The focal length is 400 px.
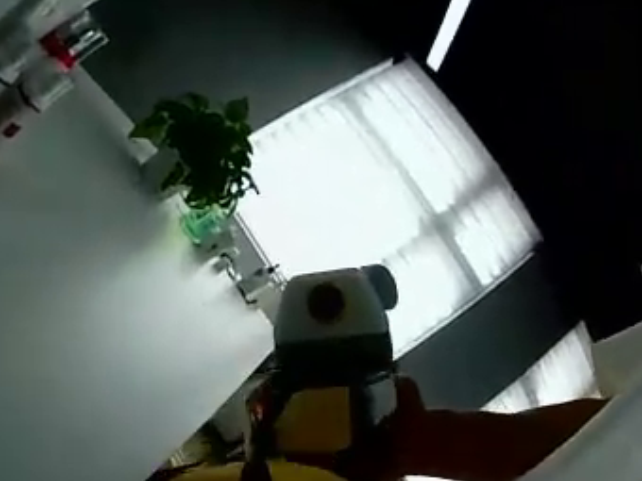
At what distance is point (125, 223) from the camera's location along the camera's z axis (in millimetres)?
623

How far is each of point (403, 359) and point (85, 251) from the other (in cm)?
228.1

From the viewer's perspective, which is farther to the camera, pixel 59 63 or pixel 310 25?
pixel 310 25

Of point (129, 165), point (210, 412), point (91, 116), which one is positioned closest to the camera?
point (210, 412)

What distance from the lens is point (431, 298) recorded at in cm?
253.1

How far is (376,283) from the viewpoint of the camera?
27.3cm

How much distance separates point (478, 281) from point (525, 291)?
1.260ft

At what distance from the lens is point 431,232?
2.62 meters

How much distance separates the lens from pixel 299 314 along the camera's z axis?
0.25 metres

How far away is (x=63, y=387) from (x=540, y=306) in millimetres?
2932

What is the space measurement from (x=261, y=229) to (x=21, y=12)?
92.84 inches

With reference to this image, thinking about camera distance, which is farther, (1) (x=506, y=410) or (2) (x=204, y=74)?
(2) (x=204, y=74)

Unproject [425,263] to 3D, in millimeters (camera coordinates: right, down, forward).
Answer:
(697, 137, 2577)

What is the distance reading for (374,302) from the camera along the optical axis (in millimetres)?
254

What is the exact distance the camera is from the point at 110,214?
563 millimetres

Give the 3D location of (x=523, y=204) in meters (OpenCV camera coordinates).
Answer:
(1.537, -0.297, 2.717)

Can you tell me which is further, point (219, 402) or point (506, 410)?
point (506, 410)

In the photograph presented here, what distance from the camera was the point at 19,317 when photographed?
217 mm

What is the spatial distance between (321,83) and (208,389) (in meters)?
2.57

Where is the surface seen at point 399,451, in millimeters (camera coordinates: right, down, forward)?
(64, 152, 262)

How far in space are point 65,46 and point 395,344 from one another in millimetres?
2449

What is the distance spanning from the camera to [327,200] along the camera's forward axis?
261.3cm

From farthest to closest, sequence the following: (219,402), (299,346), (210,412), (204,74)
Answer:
(204,74)
(219,402)
(210,412)
(299,346)
